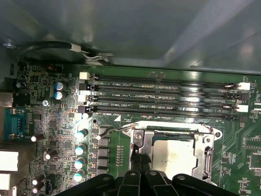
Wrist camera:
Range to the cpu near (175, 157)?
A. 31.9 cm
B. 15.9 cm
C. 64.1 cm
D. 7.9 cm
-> B.
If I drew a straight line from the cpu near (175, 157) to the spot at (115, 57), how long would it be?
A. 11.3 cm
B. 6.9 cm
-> A.
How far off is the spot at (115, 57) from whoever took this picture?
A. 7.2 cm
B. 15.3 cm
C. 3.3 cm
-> B.
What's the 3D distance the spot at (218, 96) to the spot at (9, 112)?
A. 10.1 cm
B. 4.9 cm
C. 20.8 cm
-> C.
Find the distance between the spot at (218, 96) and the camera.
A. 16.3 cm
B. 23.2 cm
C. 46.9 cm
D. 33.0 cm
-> A.
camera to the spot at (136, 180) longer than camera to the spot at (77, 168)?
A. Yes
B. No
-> B.
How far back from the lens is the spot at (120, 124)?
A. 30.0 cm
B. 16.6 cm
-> B.
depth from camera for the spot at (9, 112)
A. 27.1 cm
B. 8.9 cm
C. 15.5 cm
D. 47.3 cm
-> C.
